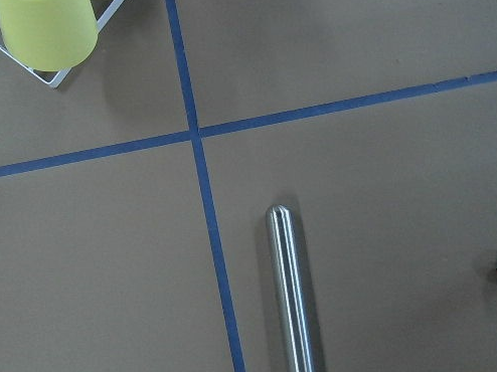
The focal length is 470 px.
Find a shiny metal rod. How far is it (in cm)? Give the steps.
Position in the image: (292, 308)
Edge pixels: (279, 315), (305, 311)
Apparent size = √((305 - 279)² + (315 - 311)²) = 26 px
Physical size ≈ 2.3 cm
Distance from the camera = focal length × physical size / apparent size = 470 × 2.3 / 26 = 41.6 cm
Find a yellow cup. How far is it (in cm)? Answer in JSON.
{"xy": [46, 16], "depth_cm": 32.3}
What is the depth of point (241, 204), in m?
0.442
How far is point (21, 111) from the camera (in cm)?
46.0
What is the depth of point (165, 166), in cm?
44.9
